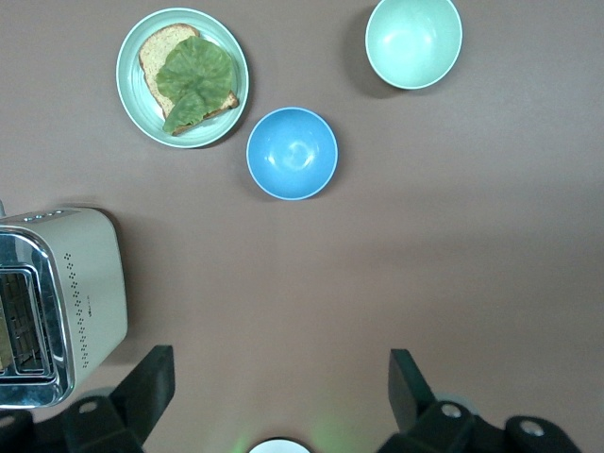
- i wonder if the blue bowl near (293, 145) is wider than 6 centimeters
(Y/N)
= Y
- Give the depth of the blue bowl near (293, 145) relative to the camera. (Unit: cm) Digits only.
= 58.4
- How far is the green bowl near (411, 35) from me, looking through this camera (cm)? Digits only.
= 54.8
